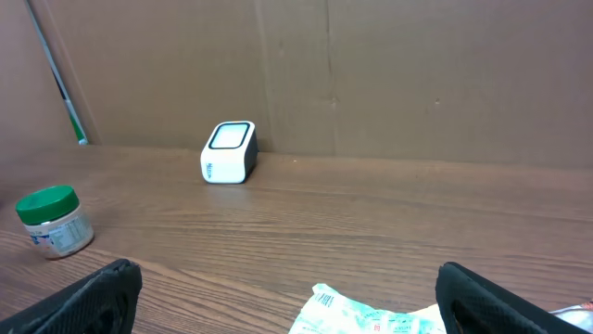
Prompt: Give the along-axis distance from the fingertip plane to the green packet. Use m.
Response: Something like 0.118 m.

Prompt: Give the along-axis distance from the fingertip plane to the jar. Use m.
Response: Something like 0.258 m.

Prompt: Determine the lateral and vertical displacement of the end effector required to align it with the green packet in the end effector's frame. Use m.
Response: About 0.034 m to the right and 0.163 m down.

